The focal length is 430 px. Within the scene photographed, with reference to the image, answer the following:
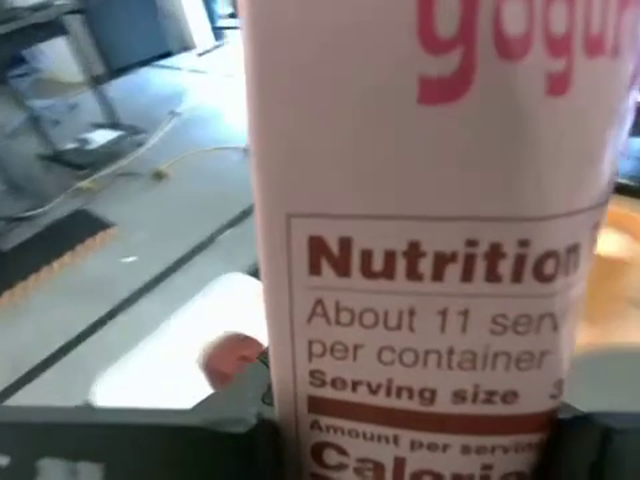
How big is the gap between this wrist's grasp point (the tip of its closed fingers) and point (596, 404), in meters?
0.404

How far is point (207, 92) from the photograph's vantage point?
366.2 centimetres

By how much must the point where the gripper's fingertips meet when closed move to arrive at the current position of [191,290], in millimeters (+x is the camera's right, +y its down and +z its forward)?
(-561, 194, 1728)

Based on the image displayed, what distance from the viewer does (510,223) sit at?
5.1cm

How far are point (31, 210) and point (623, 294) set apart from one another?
3.010 metres

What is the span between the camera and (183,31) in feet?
13.320

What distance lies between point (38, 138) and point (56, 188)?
48.2cm

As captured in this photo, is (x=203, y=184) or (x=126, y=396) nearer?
(x=126, y=396)

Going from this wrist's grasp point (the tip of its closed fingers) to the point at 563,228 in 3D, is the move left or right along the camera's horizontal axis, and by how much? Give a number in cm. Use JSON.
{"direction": "right", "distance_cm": 2.1}

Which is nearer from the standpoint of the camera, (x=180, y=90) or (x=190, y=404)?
(x=190, y=404)

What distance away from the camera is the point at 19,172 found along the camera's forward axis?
103.73 inches

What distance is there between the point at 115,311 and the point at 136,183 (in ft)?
3.594

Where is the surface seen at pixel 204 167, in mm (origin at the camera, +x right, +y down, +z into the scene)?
(-715, -449, 2659)

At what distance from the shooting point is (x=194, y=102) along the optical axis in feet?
11.644

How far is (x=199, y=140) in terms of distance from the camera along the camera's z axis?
2.973m

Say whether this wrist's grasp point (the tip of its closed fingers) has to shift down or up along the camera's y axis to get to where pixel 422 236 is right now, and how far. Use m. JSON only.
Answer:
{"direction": "up", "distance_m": 0.021}

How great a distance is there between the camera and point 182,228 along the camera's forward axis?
2.204m

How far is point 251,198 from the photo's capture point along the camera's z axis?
231.3 cm

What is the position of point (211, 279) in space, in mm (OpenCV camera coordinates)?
(-474, 171, 1870)

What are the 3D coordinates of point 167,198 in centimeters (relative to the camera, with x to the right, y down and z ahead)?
(-87.8, -24.1, 246.4)

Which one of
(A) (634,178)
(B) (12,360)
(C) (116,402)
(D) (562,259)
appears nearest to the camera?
(D) (562,259)

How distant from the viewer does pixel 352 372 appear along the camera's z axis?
0.060 meters

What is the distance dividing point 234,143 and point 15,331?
1642 mm

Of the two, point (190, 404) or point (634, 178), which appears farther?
point (634, 178)

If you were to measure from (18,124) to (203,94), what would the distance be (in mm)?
1392

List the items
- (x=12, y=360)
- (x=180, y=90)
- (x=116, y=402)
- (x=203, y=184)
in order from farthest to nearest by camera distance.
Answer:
(x=180, y=90) → (x=203, y=184) → (x=12, y=360) → (x=116, y=402)

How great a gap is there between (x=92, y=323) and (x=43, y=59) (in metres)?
2.680
